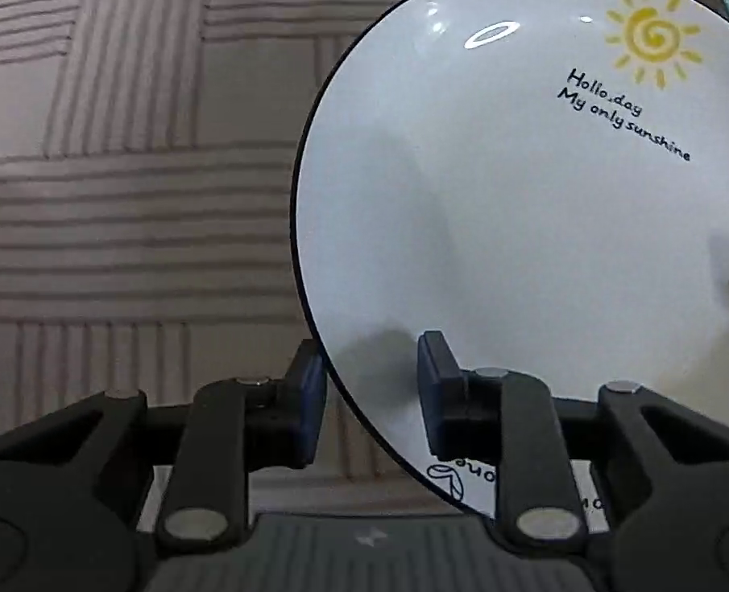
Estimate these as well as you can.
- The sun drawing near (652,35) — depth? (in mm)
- ~194 mm
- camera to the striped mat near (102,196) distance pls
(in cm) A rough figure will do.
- ~24 cm
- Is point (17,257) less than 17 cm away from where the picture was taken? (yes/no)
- no
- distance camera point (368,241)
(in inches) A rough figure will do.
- ~7 in
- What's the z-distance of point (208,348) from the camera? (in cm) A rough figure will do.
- ~22 cm
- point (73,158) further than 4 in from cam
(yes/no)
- yes
